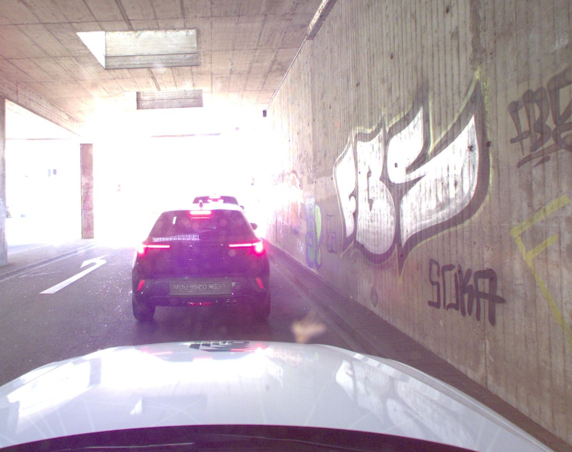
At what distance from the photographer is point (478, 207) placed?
318cm

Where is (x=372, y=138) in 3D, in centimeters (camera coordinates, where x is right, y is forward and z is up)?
(103, 491, 111)

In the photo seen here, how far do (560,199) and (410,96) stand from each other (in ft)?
6.33

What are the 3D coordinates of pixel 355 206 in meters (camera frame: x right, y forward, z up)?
(0.93, 5.57, 0.29)

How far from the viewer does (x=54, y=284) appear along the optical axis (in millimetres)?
6417

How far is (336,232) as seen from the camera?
21.1 ft

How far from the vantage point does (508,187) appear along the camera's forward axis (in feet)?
9.50

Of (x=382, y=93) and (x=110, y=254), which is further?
(x=110, y=254)

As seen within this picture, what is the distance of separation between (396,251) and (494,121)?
72.7 inches

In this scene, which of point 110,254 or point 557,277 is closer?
point 557,277

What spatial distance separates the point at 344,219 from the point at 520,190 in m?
3.27

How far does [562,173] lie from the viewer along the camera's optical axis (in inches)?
98.7

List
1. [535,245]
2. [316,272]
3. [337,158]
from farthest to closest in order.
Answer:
[316,272], [337,158], [535,245]

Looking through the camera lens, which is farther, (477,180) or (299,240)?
(299,240)

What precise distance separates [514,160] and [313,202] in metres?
5.06

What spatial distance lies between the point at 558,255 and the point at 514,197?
0.48 meters

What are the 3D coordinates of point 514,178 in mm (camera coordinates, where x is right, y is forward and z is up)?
(1499, 2848, 335)

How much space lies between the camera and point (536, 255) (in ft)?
8.92

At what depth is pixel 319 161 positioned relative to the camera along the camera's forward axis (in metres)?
7.22

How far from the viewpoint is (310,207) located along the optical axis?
26.2 ft

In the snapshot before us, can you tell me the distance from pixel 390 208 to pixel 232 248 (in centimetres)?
191

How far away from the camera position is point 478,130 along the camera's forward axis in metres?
3.10

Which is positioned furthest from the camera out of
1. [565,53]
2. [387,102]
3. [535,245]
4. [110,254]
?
[110,254]
